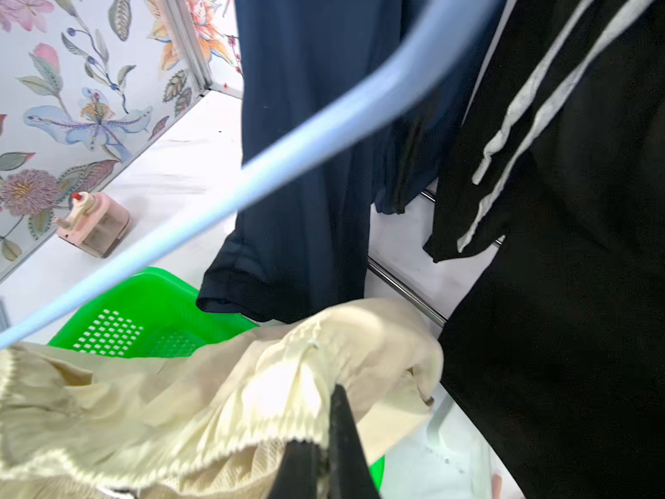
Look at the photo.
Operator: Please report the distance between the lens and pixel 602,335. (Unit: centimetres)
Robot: I'd estimate 18.9 centimeters.
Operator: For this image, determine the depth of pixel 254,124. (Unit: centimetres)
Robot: Looks like 18.4 centimeters.
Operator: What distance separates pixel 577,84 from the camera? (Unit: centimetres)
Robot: 19.0 centimeters from the camera.
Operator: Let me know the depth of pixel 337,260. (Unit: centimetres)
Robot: Depth: 28.7 centimeters.
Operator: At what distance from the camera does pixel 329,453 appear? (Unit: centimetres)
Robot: 7.1 centimeters, roughly.
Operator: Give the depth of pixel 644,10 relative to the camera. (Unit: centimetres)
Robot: Close to 16.0 centimeters.
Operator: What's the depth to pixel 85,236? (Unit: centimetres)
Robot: It's 43.4 centimeters away.
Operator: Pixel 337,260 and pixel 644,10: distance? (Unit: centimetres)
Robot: Somewhere around 24.5 centimeters.
